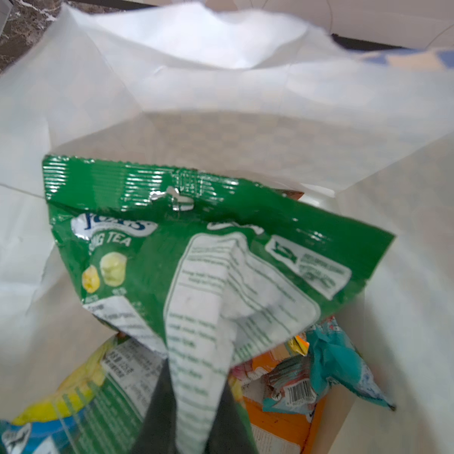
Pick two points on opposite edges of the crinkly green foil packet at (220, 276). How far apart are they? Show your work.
Physical size: about 9.1 cm
Edges: (103, 160), (285, 340)
Size in pixels = sqrt((285 - 103)^2 + (340 - 160)^2) = 256 px
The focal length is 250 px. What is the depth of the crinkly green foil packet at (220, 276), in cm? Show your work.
Distance = focal length * physical size / size in pixels = 250 * 9.1 / 256 = 8.9 cm
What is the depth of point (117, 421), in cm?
9.0
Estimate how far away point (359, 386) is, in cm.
19.9
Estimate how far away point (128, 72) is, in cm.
10.9
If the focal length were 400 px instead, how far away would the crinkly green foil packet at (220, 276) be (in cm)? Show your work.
Distance = focal length * physical size / size in pixels = 400 * 9.1 / 256 = 14.2 cm
